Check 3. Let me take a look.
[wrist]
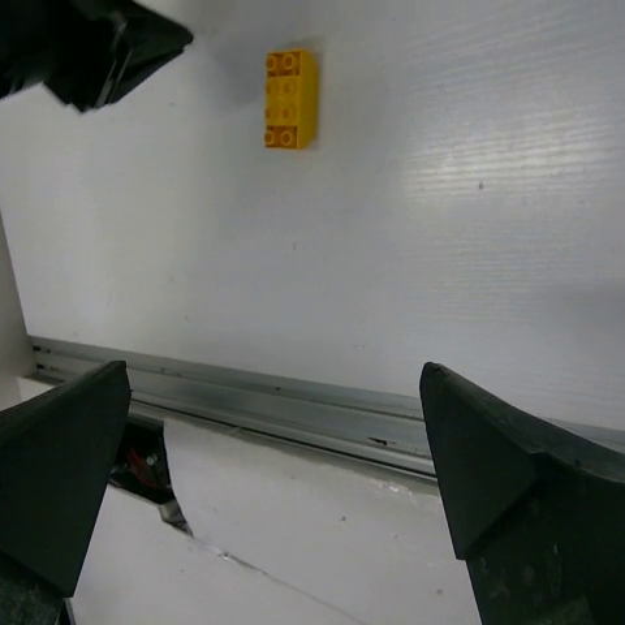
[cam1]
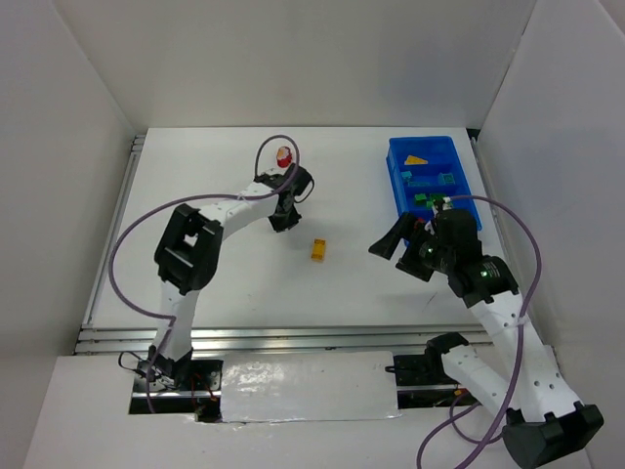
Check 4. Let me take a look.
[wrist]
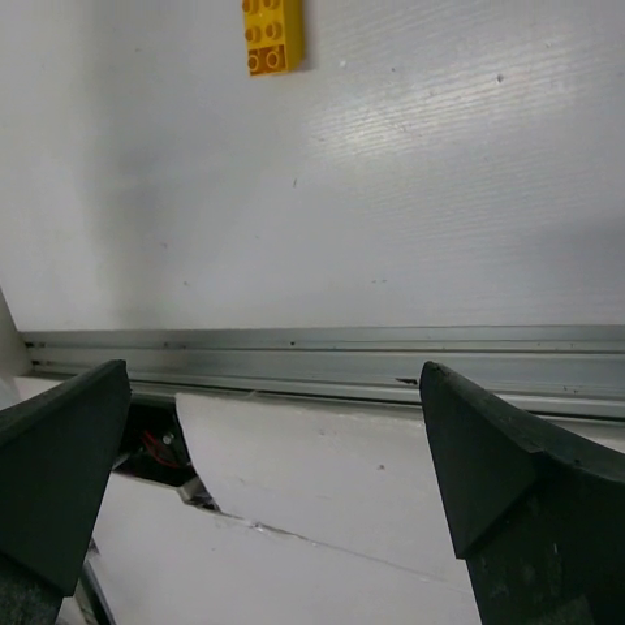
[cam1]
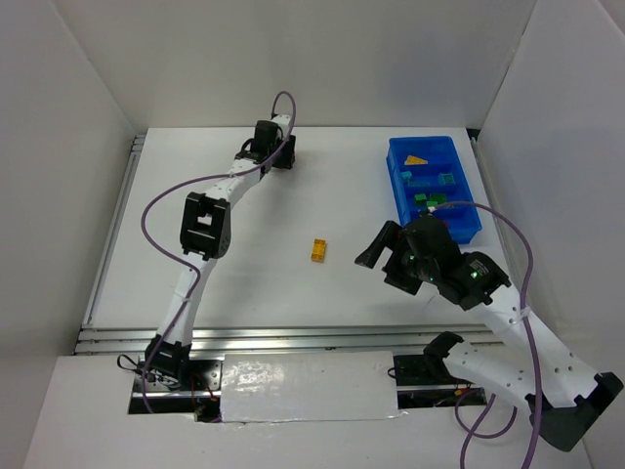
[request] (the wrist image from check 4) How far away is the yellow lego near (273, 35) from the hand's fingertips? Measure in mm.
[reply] 243 mm
